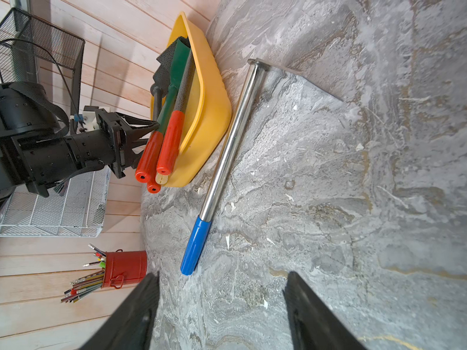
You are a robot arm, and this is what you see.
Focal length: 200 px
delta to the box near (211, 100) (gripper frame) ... Left 2.0 cm, up 4.6 cm and forward 25.9 cm.
